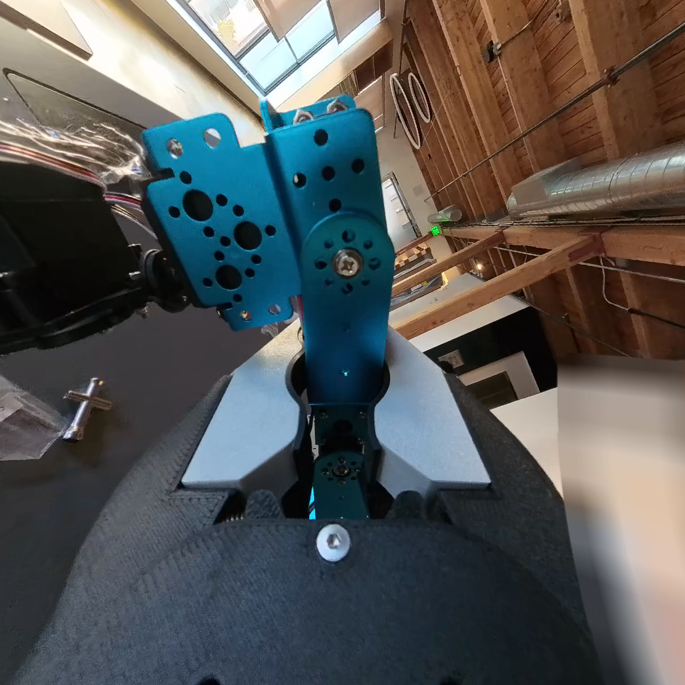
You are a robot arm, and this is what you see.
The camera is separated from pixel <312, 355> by 0.09 meters.
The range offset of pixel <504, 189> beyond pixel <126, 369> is 4.35 meters.
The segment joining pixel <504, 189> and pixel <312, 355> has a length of 5.74 meters.
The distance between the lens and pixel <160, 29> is 3.28 meters.
